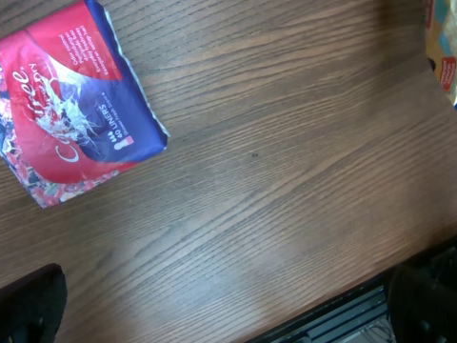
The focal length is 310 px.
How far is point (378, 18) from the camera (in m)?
0.348
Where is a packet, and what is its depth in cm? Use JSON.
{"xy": [46, 86], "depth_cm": 22.9}
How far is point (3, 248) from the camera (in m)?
0.308
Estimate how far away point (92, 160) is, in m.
0.253
